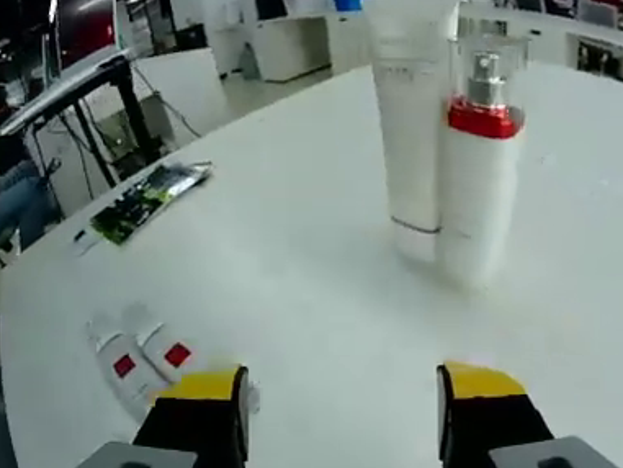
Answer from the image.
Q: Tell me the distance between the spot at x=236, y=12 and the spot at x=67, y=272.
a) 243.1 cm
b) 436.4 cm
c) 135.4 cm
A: b) 436.4 cm
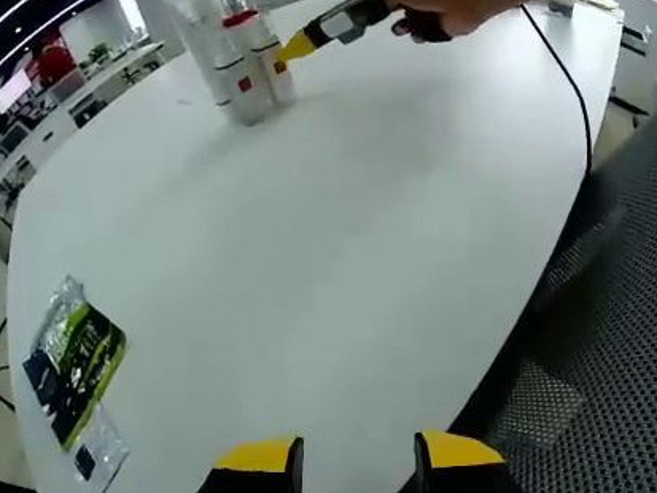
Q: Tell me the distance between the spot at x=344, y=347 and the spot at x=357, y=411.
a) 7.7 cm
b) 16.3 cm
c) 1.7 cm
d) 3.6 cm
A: d) 3.6 cm
